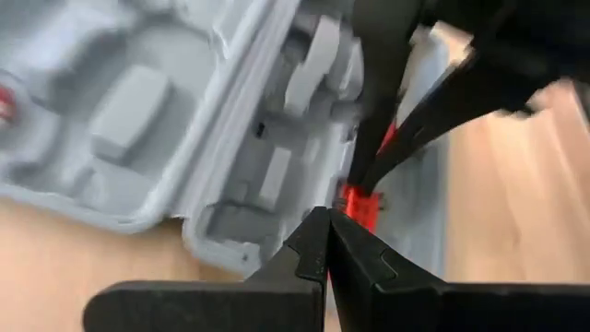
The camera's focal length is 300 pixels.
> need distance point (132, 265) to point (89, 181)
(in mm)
41 mm.
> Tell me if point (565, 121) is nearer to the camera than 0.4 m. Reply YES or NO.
YES.
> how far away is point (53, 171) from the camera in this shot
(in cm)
12.3 cm.
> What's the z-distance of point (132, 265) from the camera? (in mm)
117 mm.
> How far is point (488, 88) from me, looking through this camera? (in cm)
9.7 cm.
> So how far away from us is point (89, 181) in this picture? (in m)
0.125 m.
